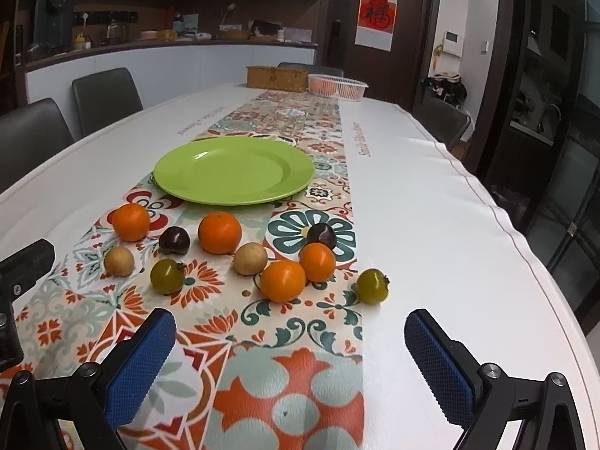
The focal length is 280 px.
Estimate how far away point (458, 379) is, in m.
0.063
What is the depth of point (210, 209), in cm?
30.8
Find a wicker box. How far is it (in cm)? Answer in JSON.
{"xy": [262, 77], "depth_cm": 106.7}
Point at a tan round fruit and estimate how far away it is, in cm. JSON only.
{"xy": [249, 259], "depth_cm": 22.0}
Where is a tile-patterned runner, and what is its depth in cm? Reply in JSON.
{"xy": [252, 411], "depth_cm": 14.0}
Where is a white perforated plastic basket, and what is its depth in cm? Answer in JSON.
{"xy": [325, 85], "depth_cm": 104.0}
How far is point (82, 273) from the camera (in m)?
0.206
